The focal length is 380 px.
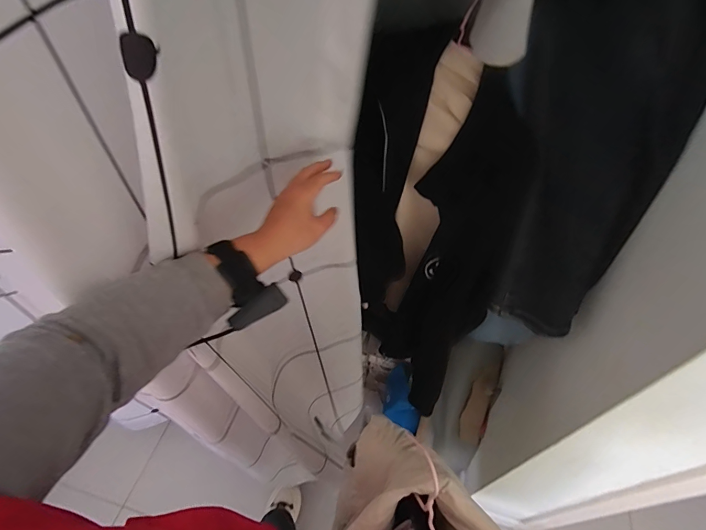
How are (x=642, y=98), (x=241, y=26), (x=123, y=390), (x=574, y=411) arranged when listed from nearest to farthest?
(x=123, y=390) < (x=241, y=26) < (x=642, y=98) < (x=574, y=411)

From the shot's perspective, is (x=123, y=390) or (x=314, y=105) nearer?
(x=123, y=390)

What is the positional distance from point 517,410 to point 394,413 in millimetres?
461

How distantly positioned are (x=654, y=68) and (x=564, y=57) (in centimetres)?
10.0

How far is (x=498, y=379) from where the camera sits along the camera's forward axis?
1046 mm

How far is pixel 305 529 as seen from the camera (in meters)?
1.161

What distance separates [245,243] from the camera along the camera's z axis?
43.1 cm

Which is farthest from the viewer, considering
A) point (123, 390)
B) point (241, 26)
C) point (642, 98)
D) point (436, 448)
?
point (436, 448)

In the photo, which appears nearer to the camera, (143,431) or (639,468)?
(639,468)

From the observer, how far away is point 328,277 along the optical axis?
0.702 metres

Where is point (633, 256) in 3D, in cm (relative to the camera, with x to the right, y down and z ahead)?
(40.7, -1.3, 55.5)

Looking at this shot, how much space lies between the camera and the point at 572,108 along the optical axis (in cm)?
50.0

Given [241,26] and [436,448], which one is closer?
[241,26]

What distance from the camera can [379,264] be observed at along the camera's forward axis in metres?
0.893

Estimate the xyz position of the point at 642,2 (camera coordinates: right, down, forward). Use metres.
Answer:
(0.318, -0.289, 0.422)

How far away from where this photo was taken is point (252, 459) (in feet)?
3.023

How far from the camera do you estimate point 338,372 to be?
94.2 cm

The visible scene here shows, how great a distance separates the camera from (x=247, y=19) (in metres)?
0.376

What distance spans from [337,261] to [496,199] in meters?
0.282

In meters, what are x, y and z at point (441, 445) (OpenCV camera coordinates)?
(0.255, 0.520, 1.101)

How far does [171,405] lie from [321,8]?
48.55 inches

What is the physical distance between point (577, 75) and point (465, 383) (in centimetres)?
78.8

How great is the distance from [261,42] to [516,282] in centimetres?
50.3
